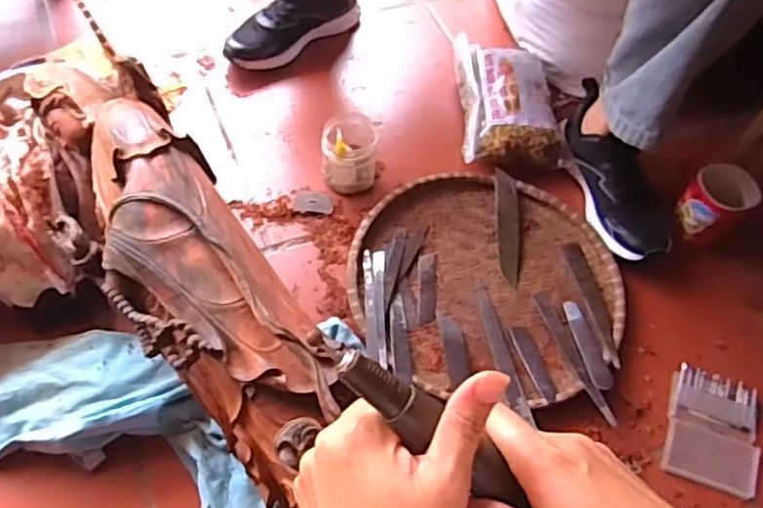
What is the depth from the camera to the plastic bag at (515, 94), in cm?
93.8
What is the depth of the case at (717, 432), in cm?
74.5
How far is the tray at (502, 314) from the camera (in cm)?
81.7
